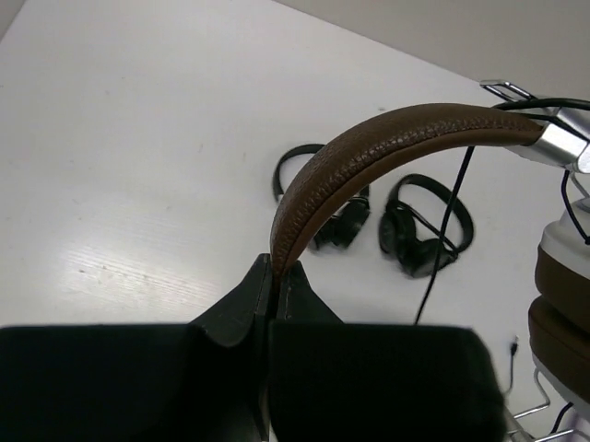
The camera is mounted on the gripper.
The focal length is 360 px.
* **farther from viewpoint pixel (11, 275) vs pixel (345, 172):** pixel (11, 275)
* **farther from viewpoint pixel (139, 118) vs pixel (536, 323):** pixel (139, 118)
* **farther from viewpoint pixel (239, 126) vs pixel (466, 374):** pixel (239, 126)
* **estimated depth of pixel (70, 227) (metres):** 0.458
* **distance pixel (139, 118) to pixel (70, 227) (metres):** 0.181
* **direct distance pixel (345, 172)–pixel (11, 275) (metres):** 0.483
